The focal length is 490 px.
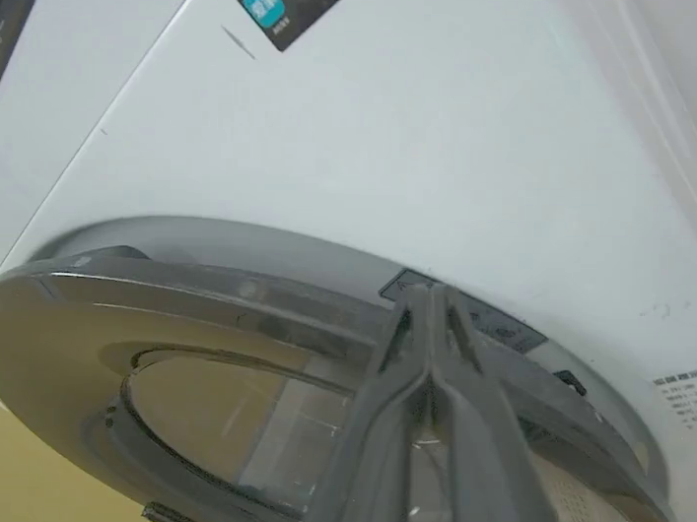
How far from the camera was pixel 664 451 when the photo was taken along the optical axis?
23.1 centimetres

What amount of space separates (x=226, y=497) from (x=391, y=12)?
483 millimetres

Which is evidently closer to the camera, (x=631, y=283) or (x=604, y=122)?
(x=604, y=122)

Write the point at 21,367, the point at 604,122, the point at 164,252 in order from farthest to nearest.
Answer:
1. the point at 21,367
2. the point at 164,252
3. the point at 604,122

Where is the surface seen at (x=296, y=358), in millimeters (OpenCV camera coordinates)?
(-19, 35, 181)

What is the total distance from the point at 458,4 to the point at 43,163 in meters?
0.206

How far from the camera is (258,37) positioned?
15.7 centimetres

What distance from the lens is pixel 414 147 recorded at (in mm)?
161

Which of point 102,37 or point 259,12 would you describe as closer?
point 259,12

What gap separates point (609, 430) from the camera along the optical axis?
0.603 ft

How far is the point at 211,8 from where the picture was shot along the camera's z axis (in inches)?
6.19

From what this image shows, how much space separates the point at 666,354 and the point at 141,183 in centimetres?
23.4

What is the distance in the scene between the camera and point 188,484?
0.479m

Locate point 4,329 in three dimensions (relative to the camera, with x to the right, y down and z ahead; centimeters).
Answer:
(-16.5, 3.3, 25.7)

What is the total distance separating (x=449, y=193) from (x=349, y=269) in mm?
56

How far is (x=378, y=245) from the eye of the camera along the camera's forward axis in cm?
19.7

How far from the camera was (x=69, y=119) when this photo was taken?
0.715 feet

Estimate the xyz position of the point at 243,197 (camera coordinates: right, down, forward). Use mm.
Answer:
(-41, -26, 207)

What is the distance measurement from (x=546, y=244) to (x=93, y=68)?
0.178 metres

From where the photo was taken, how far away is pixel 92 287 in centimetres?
19.7

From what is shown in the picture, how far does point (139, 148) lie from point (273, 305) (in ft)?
0.306

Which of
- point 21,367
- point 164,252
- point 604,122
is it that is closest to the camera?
point 604,122

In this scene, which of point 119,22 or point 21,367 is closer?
point 119,22
